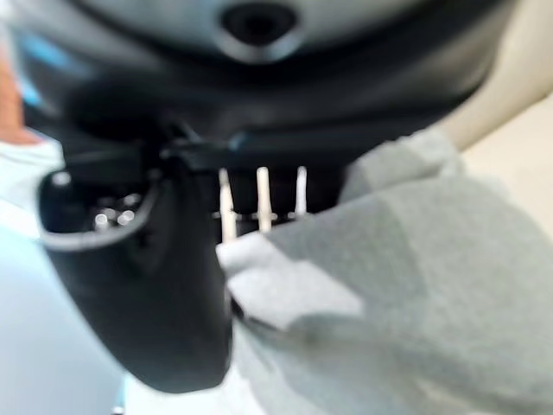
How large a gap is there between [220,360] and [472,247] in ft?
0.330

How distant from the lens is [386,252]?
0.350 ft

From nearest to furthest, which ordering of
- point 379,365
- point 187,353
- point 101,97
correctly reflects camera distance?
point 101,97, point 187,353, point 379,365

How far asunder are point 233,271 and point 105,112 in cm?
8.0

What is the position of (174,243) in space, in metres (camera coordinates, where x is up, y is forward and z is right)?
(-0.007, 0.069, -0.027)

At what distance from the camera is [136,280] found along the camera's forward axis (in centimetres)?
6.1

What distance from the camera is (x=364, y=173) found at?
10.2cm

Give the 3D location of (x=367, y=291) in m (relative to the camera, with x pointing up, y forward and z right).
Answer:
(-0.032, 0.109, 0.038)

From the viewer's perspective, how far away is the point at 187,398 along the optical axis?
12.7 centimetres

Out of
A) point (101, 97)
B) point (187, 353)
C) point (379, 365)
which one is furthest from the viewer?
point (379, 365)

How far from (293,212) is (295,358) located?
0.068m

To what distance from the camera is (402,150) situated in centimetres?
10.1

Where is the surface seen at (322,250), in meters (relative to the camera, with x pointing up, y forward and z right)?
(-0.015, 0.114, 0.020)

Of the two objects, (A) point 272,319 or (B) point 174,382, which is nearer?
(B) point 174,382

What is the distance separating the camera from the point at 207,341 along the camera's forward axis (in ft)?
0.280

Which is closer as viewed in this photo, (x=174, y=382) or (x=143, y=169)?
(x=143, y=169)

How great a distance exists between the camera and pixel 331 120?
6.0 cm

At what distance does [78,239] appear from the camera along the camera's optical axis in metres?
0.053

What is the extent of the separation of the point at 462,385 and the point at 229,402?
0.096 m

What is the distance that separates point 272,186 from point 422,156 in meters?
0.066

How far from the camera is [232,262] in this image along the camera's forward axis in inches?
4.60

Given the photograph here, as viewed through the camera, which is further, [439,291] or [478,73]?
[439,291]
